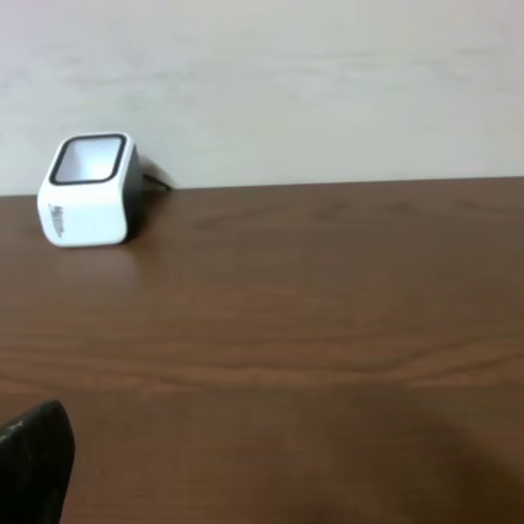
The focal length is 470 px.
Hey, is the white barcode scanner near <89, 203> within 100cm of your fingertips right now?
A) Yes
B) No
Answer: A
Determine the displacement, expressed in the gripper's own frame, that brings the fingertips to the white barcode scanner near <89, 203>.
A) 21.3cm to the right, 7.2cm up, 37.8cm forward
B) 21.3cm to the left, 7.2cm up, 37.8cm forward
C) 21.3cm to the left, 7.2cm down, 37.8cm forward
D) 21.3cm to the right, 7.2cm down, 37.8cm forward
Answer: C
